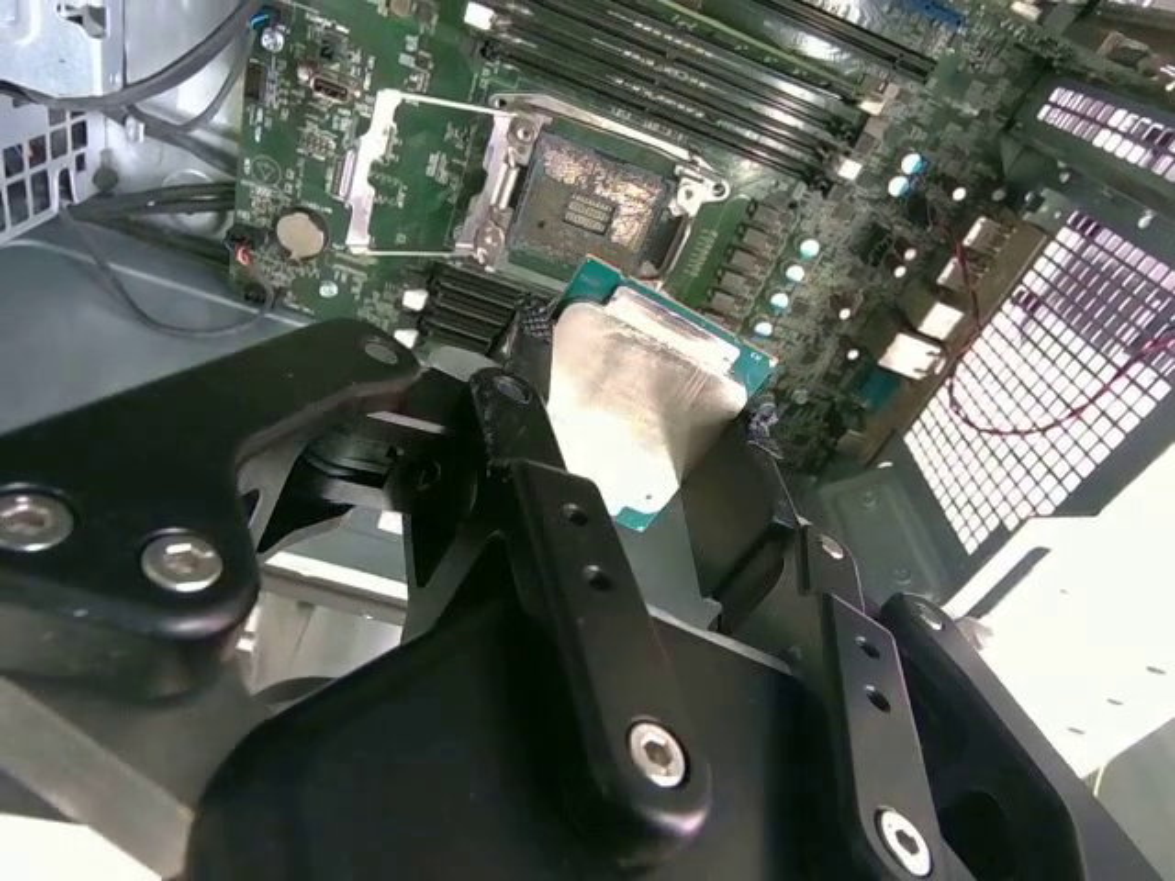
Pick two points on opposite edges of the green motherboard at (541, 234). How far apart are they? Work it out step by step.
Actual size ≈ 30.5 cm
Edges: (237, 234), (961, 234)
Size in the image = 961 − 237 = 724 px
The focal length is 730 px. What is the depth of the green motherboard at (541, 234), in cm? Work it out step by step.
Depth = focal length × actual size ÷ size in the image = 730 × 30.5 ÷ 724 = 30.8 cm
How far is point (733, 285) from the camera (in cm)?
31.9
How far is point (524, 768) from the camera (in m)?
0.065
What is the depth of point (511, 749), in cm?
6.6
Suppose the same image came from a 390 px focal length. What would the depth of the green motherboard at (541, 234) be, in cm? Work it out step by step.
Depth = focal length × actual size ÷ size in the image = 390 × 30.5 ÷ 724 = 16.4 cm
